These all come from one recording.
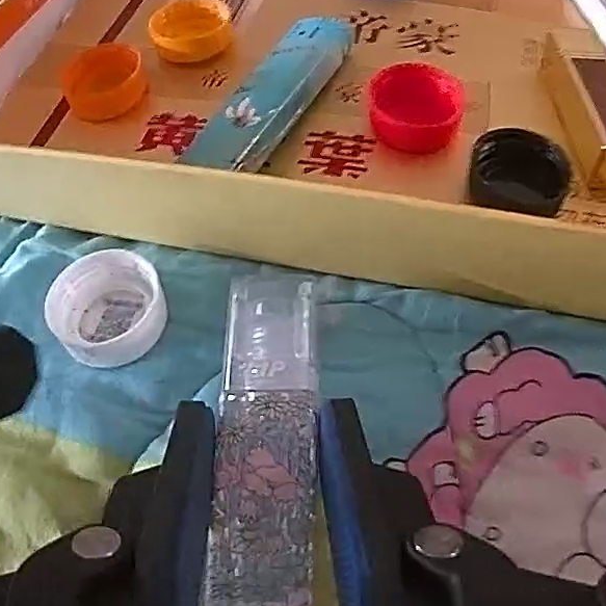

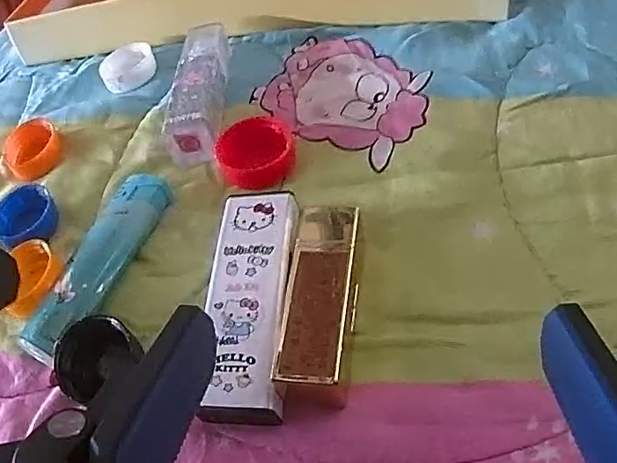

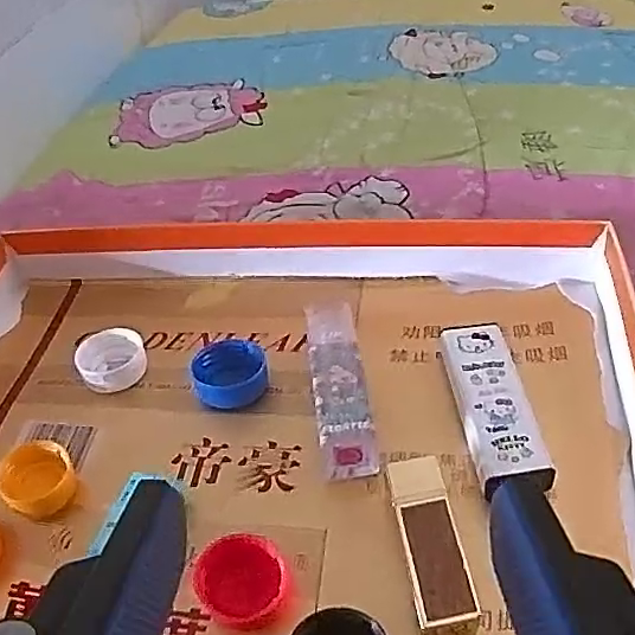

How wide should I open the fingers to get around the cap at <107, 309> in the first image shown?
roughly 3.1cm
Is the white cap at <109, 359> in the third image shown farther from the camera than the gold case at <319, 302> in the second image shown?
yes
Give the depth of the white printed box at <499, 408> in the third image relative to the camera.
roughly 25.7cm
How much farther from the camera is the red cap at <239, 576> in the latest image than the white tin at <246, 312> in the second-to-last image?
7.1cm
